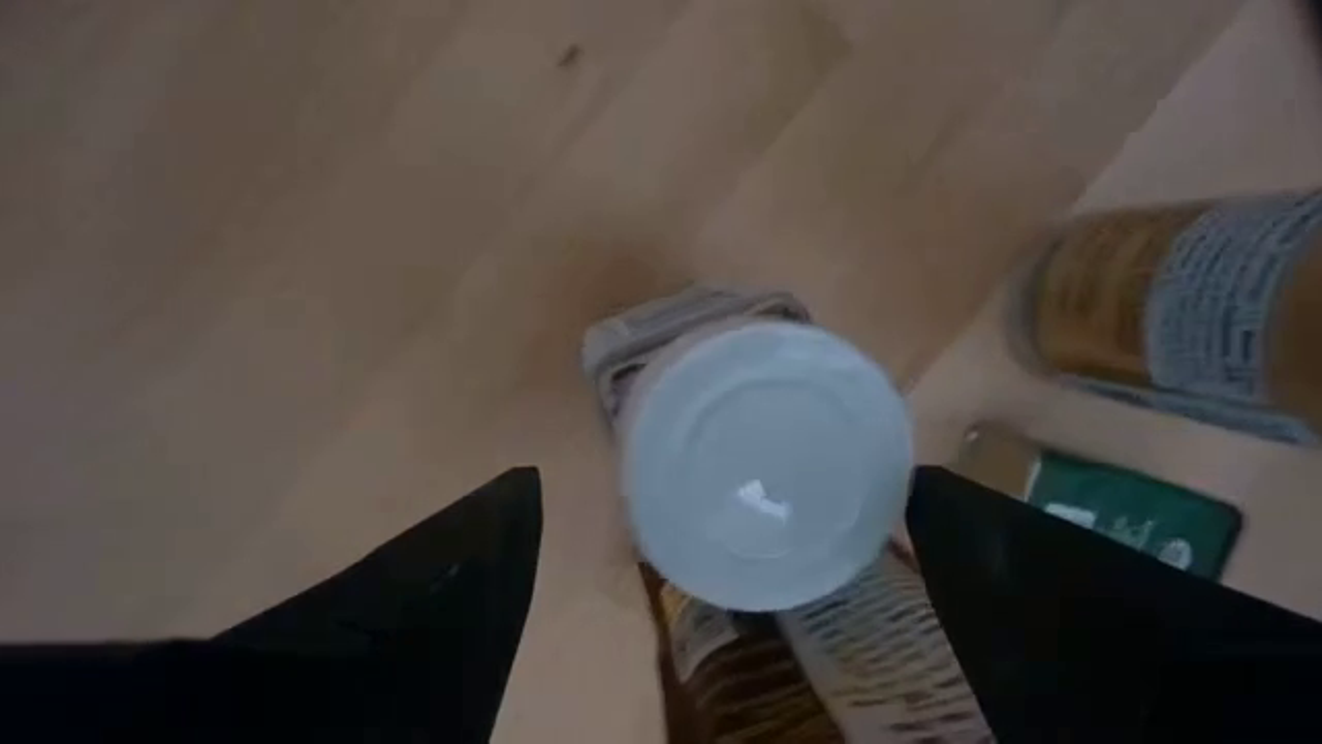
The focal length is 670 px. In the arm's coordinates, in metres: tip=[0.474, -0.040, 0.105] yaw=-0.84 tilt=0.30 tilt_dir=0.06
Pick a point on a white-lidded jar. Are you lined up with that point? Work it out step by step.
White-lidded jar: at (767, 466)
Going straight down, the gripper lands at: (728, 495)
Offset right in the image: about 0.004 m
Offset up in the image: about 0.006 m
Image right, in the arm's axes = (cos(yaw), sin(yaw)) = (cos(-0.84), sin(-0.84)) = (0.667, -0.745)
Image up, in the arm's axes = (-sin(yaw), cos(yaw)) = (0.745, 0.667)
Move = offset right * image right + offset up * image up = 0.004 * (0.667, -0.745) + 0.006 * (0.745, 0.667) = (0.007, 0.001) m
New position = tip + move = (0.474, -0.040) + (0.007, 0.001) = (0.481, -0.039) m
Distance to move = sqrt(0.007^2 + 0.001^2) = 0.007 m
Lined up (within 0.02 m)? 0.007 < 0.02, so yes
